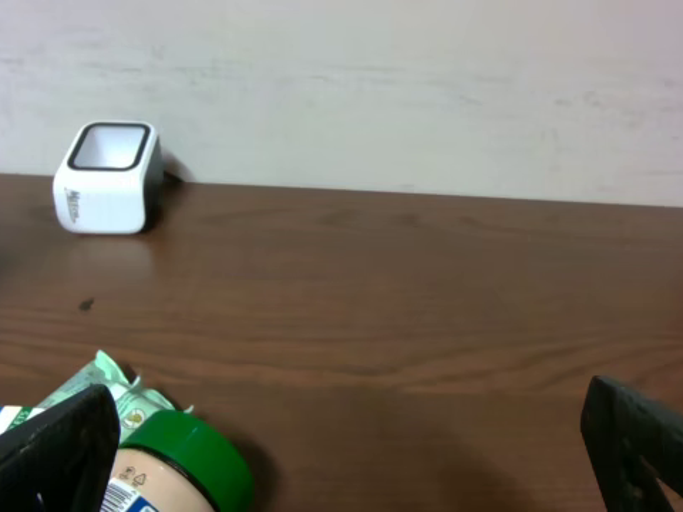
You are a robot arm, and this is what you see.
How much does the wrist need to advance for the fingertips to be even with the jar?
~6.7 cm

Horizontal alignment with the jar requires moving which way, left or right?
left

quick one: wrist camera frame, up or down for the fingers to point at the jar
down

